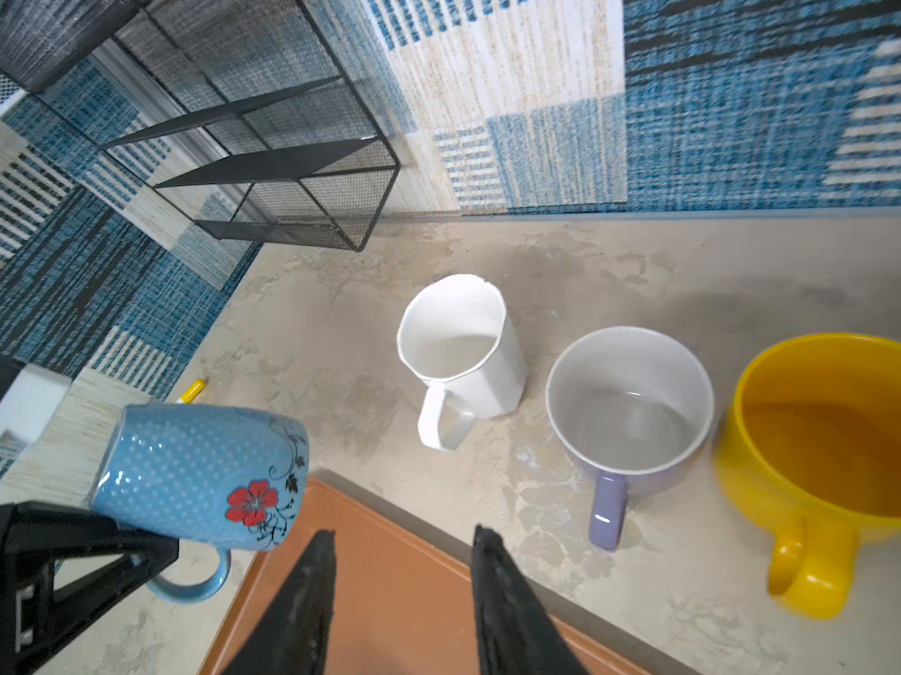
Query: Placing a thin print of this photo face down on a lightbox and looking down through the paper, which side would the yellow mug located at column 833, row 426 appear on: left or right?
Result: left
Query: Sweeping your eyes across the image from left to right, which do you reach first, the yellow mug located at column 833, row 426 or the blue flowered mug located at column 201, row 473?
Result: the blue flowered mug
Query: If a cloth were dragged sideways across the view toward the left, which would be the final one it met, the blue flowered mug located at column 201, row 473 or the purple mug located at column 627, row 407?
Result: the blue flowered mug
